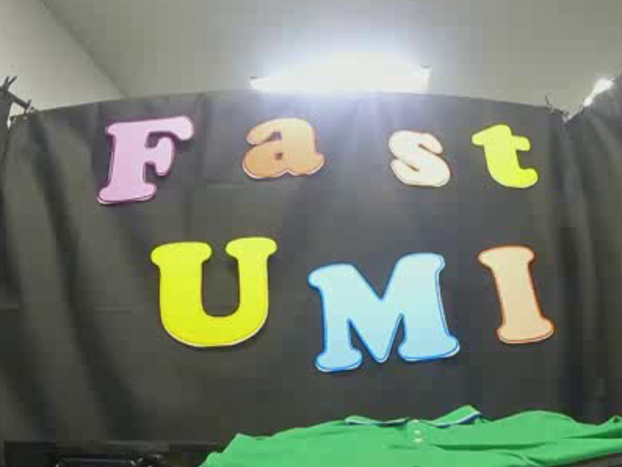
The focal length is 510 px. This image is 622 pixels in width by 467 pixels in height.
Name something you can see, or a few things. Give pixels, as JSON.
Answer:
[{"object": "green garment", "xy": [434, 447]}]

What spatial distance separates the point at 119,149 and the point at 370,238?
80.4cm

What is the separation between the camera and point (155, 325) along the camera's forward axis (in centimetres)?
123.0

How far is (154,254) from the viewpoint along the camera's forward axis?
4.359 feet

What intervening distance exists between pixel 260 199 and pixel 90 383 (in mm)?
718

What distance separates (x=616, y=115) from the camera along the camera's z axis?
1.335m

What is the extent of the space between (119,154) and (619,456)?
1484 millimetres

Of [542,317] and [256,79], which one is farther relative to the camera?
[256,79]

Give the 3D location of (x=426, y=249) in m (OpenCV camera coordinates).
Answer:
(0.308, 0.044, 1.355)

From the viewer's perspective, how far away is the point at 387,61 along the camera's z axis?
2.692 meters

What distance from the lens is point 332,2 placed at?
2.317m

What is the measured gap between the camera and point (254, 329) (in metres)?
1.255

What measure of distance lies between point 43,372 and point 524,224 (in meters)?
1.354

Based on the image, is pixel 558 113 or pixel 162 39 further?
pixel 162 39

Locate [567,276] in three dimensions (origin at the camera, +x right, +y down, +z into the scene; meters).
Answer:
(0.710, 0.106, 1.305)

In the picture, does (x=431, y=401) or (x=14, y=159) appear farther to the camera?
(x=14, y=159)

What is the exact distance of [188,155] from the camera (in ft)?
4.895

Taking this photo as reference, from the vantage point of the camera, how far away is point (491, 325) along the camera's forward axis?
124.5 centimetres
